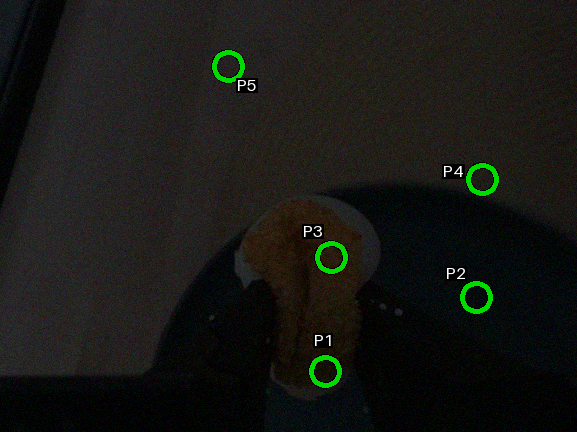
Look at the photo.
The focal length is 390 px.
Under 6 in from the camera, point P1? Yep
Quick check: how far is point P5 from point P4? Approximately 6.3 in
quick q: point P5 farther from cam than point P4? Yep
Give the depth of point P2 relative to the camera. Approximately 6.0 in
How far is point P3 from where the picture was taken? Approximately 3.9 in
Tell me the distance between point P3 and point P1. Approximately 1.1 in
